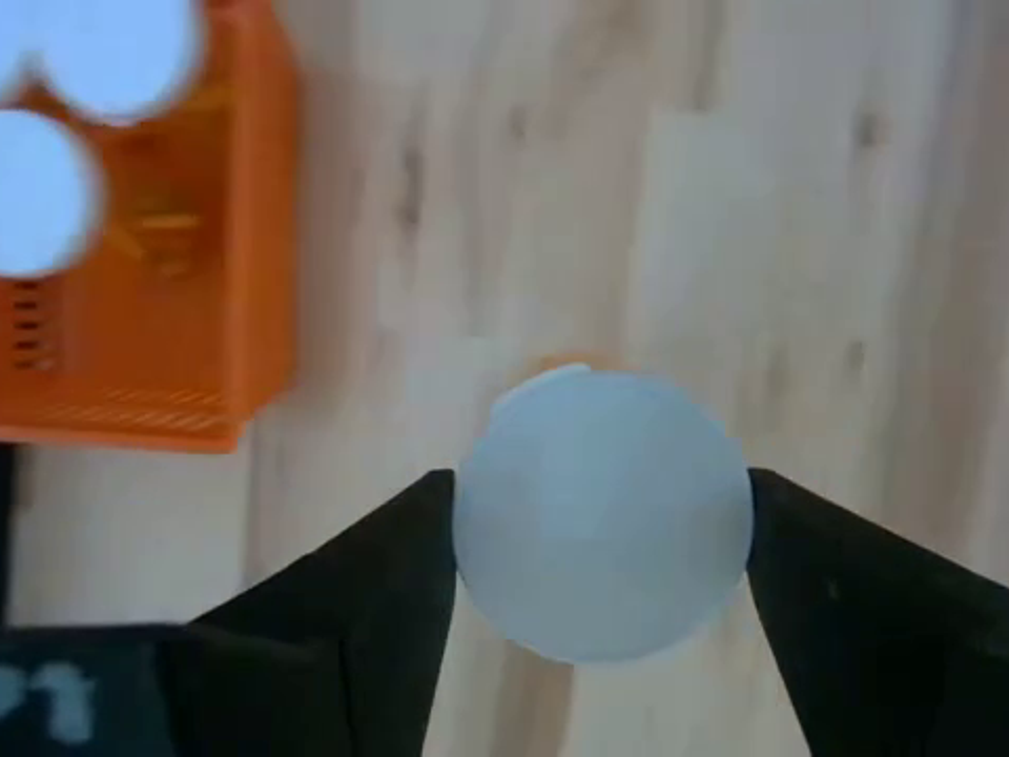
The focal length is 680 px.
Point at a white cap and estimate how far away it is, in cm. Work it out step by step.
Position in the image: (15, 175)
Endpoints: (14, 110), (14, 276)
Apparent size = 276 - 110 = 166 px
True size: about 4.4 cm
Depth = focal length * true size / apparent size = 680 * 4.4 / 166 = 18.0 cm
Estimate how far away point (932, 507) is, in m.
0.234
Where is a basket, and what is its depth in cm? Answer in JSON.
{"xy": [127, 354], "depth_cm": 24.9}
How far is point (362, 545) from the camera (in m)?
0.078
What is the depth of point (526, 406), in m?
0.098
